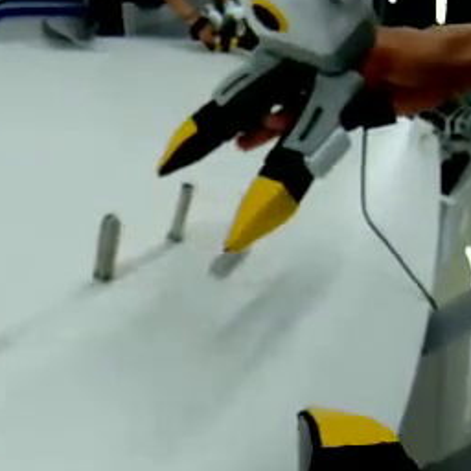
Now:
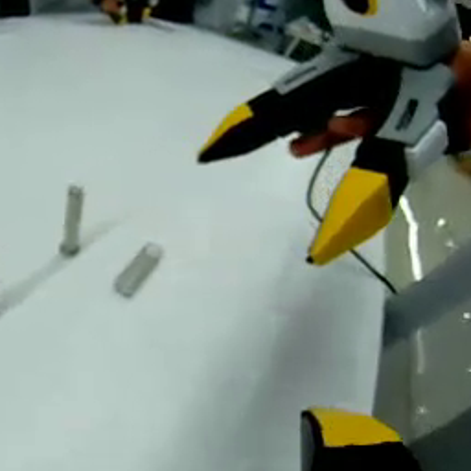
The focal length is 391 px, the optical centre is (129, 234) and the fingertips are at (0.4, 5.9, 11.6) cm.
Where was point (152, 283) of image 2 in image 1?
[236, 275]
